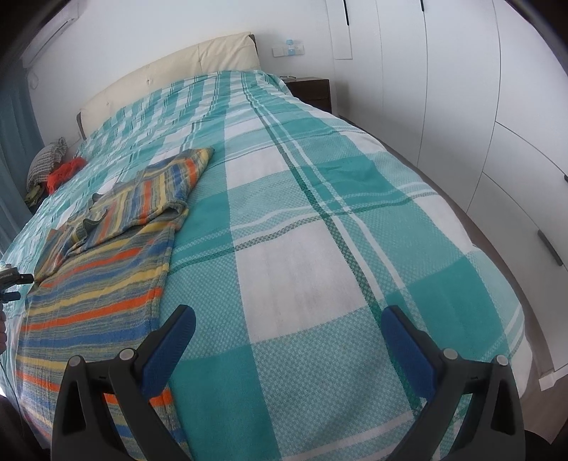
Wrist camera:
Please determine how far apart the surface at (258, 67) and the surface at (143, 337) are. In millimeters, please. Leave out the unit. 1833
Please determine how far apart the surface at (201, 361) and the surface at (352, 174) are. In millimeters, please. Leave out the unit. 225
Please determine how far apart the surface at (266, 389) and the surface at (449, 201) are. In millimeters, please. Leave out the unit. 1057
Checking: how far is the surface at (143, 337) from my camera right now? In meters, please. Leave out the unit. 0.129
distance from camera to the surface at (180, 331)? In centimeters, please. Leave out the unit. 8.7
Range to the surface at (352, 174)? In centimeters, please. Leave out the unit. 22.4
